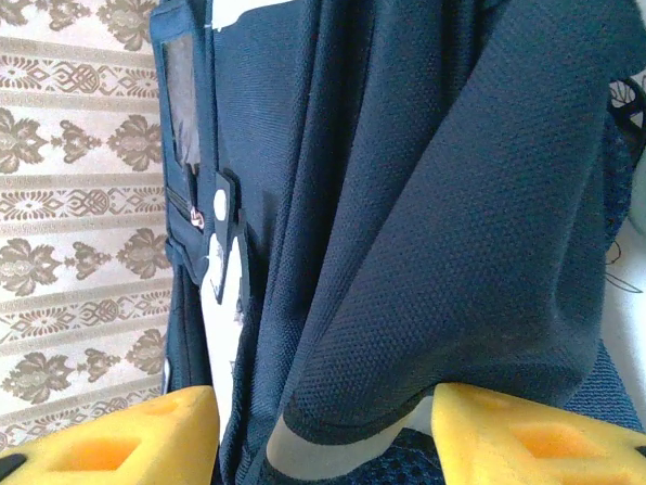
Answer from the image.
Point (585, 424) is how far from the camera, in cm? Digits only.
6.9

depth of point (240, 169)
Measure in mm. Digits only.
169

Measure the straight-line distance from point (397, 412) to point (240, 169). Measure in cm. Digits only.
11.5

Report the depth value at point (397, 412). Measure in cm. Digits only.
8.7

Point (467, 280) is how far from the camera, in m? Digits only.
0.069

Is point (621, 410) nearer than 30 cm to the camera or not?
Yes.

